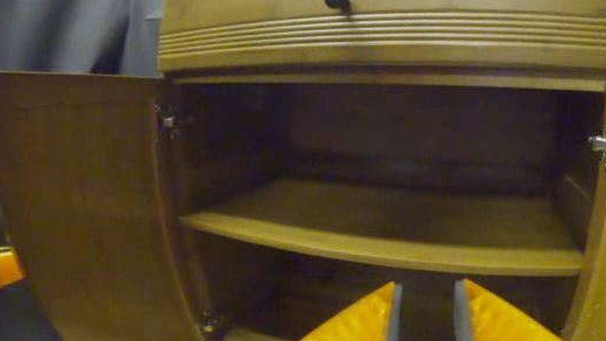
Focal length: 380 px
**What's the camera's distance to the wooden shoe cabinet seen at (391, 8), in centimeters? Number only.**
30.0

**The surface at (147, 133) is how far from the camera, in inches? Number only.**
17.4

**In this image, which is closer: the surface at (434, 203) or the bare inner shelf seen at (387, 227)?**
bare inner shelf seen at (387, 227)

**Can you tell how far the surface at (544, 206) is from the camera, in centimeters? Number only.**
47.2

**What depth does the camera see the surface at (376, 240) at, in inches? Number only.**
16.9

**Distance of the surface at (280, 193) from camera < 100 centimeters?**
yep

